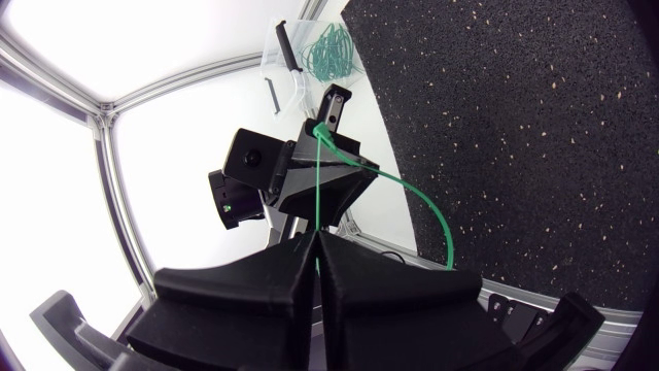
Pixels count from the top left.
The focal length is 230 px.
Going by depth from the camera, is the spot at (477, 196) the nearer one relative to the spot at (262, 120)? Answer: Yes.
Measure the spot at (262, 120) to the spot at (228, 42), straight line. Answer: 291mm.
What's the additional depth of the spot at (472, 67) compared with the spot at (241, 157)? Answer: 48mm.
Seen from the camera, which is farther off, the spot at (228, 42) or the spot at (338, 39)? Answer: The spot at (228, 42).
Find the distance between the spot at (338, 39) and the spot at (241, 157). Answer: 412mm.
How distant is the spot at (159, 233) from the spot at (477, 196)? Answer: 878mm.
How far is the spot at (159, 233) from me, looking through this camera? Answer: 645mm.
